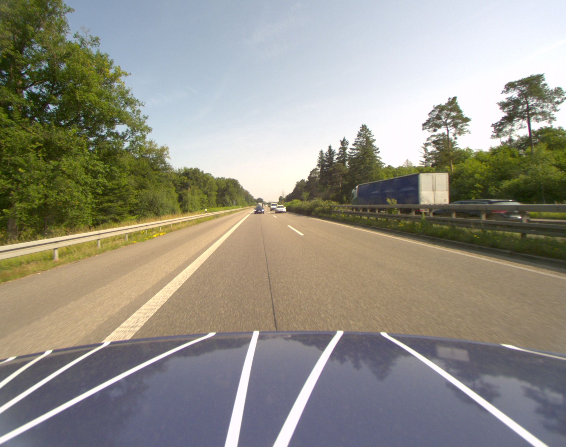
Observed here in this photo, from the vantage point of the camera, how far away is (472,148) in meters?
65.6

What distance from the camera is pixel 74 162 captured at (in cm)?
1324

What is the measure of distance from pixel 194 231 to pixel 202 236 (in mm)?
3564

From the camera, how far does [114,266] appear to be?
6903 millimetres

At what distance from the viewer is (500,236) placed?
9.65 metres

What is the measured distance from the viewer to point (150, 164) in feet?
162

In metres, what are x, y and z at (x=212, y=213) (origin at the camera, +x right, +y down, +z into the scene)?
(-9.25, -1.24, 30.89)

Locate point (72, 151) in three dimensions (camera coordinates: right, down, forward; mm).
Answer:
(-12842, -4350, 13443)

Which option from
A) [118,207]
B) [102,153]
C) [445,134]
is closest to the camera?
[102,153]

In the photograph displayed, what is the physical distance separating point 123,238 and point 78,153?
843 centimetres

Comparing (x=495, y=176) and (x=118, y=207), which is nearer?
(x=118, y=207)

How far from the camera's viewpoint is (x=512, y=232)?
27.4 ft

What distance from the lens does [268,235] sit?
13.6m

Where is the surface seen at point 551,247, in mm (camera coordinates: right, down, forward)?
(6686, 563, 7123)

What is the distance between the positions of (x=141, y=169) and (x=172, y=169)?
9806mm

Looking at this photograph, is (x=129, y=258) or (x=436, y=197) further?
(x=436, y=197)

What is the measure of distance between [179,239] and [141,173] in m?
42.9

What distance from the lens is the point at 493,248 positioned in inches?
316

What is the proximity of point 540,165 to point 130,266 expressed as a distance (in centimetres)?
4240

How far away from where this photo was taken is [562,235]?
7.03 meters

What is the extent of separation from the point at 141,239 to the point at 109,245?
143 cm

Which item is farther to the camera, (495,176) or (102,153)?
(495,176)

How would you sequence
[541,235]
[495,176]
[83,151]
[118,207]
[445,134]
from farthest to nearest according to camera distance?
[445,134]
[495,176]
[118,207]
[83,151]
[541,235]
